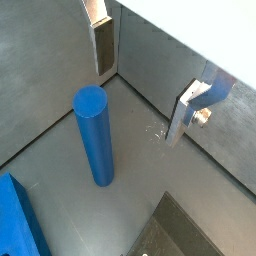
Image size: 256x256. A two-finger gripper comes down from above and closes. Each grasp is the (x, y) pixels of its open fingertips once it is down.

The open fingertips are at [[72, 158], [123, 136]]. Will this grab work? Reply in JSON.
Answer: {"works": false, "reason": "slips"}

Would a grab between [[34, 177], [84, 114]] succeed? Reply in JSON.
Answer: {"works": false, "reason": "finger_hits_object"}

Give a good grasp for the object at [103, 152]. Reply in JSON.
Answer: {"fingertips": [[69, 129], [116, 115]]}

